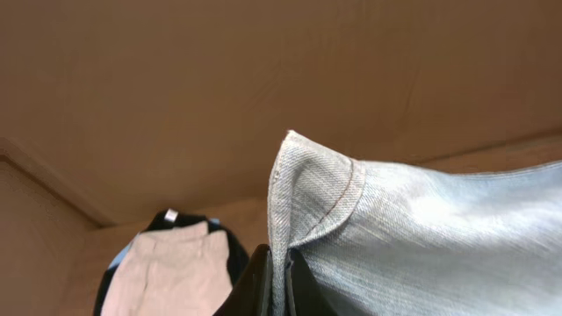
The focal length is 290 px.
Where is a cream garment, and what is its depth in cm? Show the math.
Position in the image: (170, 281)
Opposite edges: (118, 269), (226, 269)
Size in pixels = 226 - 118 = 108 px
Real size: about 24.5 cm
Distance from the camera = focal length * real size / size in pixels = 290 * 24.5 / 108 = 65.8 cm
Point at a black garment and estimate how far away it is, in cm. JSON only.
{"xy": [237, 262], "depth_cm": 66.4}
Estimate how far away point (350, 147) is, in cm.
72.4
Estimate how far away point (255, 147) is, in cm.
67.0
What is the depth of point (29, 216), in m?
0.64
